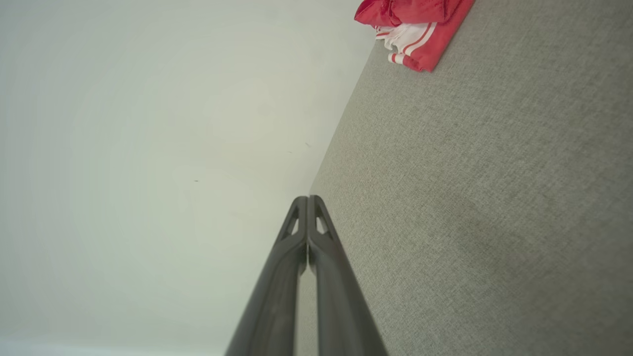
1. For the surface at (453, 52) and the surface at (586, 274), which is farther from the camera? Use a full sentence.
Ranking the surface at (453, 52) and the surface at (586, 274) by depth, the farther comes out as the surface at (453, 52).
2. Tell me how far into the scene the surface at (465, 80) sits, measured from the camera. Use a full sentence.
From the viewpoint of this photo, the surface at (465, 80) is 0.183 m away.
3. What depth would a depth sensor at the camera report for the surface at (571, 140)? Use a full sentence.
The distance between the lens and the surface at (571, 140) is 0.113 m.
4. Camera distance of the surface at (408, 149)? Use a full sentence.
The distance from the camera to the surface at (408, 149) is 0.227 m.
5. I'd like the distance from the camera to the surface at (518, 179). Use a full sentence.
The camera is separated from the surface at (518, 179) by 0.132 m.
6. What's the range from the camera to the surface at (529, 299)? Use a full sentence.
Seen from the camera, the surface at (529, 299) lies at a depth of 0.116 m.
7. How far is the surface at (571, 140) from the surface at (465, 80)? Use a full sentence.
The distance from the surface at (571, 140) to the surface at (465, 80) is 0.094 m.
